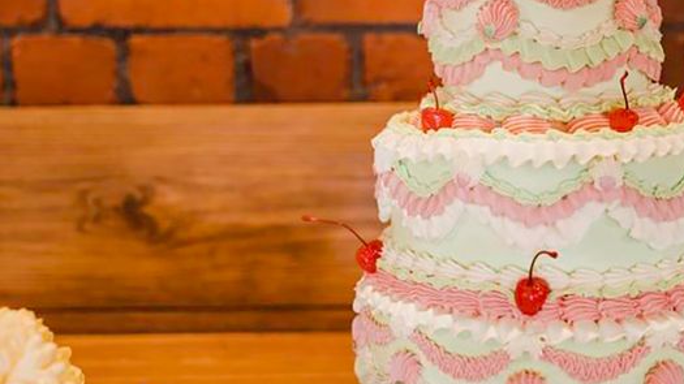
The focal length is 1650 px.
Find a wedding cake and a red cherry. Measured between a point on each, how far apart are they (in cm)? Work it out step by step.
Wedding cake: at (550, 281), depth ≈ 104.7 cm
Red cherry: at (364, 250), depth ≈ 113.2 cm
Gap across the image ≈ 12.7 cm
Depth gap = 113.2 - 104.7 = 8.5 cm
Distance = √(gap across the image² + depth gap²) = √(12.7² + 8.5²) = 15.3 cm
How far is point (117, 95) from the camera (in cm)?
148.0
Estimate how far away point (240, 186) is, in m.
1.476
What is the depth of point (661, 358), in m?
1.060
